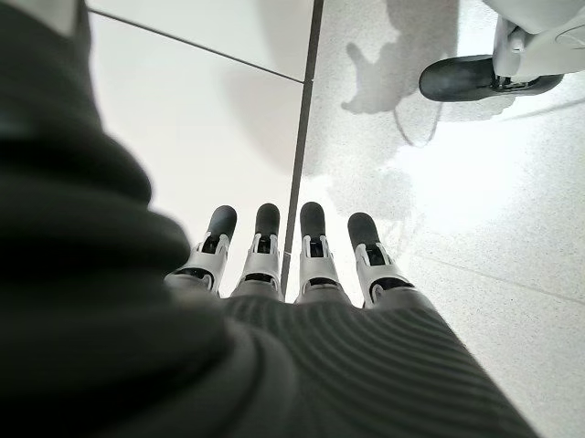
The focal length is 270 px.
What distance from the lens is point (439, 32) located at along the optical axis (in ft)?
1.362

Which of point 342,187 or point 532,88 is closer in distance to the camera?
point 532,88

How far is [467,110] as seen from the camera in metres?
0.421

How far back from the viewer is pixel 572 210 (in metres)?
0.381

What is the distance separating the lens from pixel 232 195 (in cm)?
35.7

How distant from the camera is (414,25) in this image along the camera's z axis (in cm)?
42.9

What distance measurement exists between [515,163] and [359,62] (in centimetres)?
30.1

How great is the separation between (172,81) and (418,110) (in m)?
0.407

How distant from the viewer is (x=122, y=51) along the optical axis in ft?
0.673

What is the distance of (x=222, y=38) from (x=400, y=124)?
342 millimetres

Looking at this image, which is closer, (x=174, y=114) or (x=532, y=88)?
(x=174, y=114)

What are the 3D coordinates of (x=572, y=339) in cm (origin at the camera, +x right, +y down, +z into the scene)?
(48.9, 19.2, 41.5)

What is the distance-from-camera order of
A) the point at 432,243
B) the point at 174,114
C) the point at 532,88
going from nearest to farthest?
the point at 174,114
the point at 532,88
the point at 432,243

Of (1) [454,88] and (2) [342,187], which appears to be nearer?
(1) [454,88]

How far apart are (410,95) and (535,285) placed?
1.214 ft

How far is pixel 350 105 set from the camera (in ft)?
1.680

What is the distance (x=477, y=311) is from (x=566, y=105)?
0.347 metres

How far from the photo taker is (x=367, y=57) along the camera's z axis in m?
0.477

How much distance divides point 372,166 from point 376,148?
0.034m

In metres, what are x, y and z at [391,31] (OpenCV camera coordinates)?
(0.204, -0.316, 0.447)

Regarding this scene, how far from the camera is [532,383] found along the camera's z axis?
1.495 ft

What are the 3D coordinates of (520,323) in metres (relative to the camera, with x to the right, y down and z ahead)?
(0.425, 0.174, 0.449)

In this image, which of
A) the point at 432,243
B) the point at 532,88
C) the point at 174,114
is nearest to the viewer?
the point at 174,114
